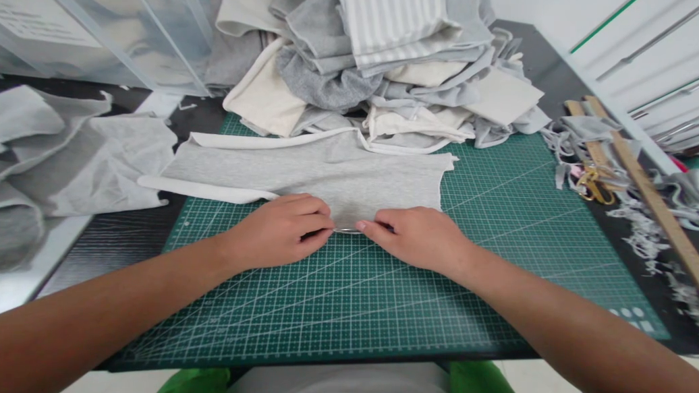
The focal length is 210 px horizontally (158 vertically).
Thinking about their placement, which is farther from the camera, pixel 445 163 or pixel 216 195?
pixel 445 163

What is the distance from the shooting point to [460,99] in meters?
0.336

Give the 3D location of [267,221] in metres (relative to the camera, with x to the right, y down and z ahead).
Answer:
(-0.080, 0.032, 0.207)

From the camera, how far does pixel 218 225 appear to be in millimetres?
263

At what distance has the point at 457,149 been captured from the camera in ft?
1.212

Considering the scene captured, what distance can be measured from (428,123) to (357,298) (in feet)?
1.135

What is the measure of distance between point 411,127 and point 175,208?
371 mm

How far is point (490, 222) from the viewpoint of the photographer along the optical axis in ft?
1.000

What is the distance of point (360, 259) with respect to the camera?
25.8 centimetres

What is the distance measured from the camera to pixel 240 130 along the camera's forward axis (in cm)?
33.7

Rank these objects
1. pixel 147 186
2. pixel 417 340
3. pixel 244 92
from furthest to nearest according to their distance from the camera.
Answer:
pixel 244 92, pixel 147 186, pixel 417 340

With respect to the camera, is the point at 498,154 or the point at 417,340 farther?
the point at 498,154

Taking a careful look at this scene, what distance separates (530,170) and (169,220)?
22.36 inches

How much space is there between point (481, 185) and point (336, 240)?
0.263 m

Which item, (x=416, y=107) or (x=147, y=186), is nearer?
(x=147, y=186)

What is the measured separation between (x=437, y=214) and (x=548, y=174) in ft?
1.011

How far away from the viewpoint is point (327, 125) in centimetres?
32.9

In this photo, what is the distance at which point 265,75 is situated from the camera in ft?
0.994

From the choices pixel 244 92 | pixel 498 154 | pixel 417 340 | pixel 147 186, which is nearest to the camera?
pixel 417 340

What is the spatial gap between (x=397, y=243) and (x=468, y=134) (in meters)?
0.287

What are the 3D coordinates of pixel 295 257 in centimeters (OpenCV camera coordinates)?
(-5.6, 8.4, 21.9)

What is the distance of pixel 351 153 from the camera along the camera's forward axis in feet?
1.065

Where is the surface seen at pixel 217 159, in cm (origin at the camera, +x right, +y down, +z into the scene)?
(-18.5, -7.0, 29.5)
